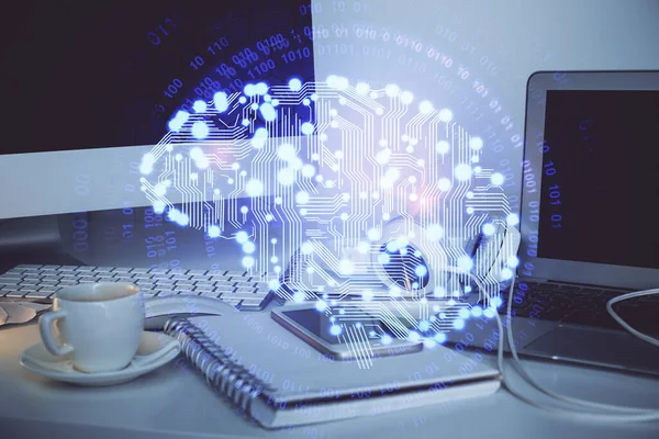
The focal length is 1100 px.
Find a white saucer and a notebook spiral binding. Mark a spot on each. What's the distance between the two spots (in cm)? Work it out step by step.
White saucer: at (136, 368), depth ≈ 97.5 cm
Notebook spiral binding: at (216, 364), depth ≈ 97.5 cm
Gap in the image plane ≈ 7.1 cm
Depth gap = 97.5 - 97.5 = 0.0 cm
Total distance = sqrt(gap in the image plane^2 + depth gap^2) = sqrt(7.1^2 + 0.0^2) = 7.1 cm
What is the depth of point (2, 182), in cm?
118.0
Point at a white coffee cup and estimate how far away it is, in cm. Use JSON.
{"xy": [96, 325], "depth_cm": 96.2}
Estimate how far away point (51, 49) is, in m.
1.206
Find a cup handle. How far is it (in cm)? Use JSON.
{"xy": [48, 333], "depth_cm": 95.7}
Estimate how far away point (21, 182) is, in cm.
119.2
